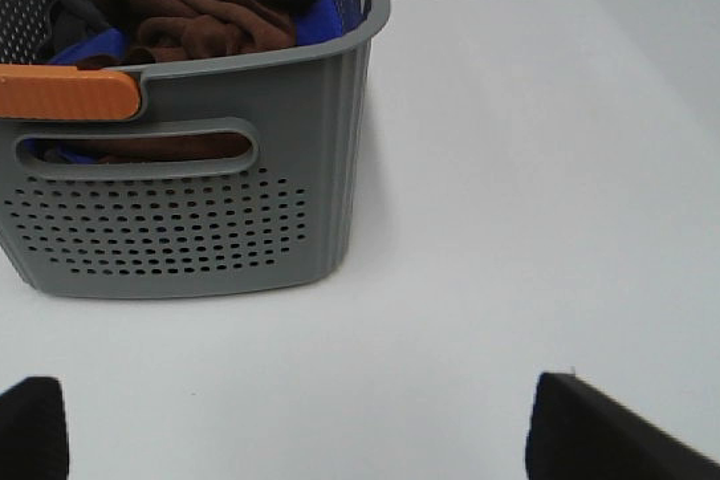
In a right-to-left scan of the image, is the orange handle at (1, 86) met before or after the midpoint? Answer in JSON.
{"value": "after"}

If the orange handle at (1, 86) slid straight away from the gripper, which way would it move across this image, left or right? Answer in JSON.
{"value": "left"}

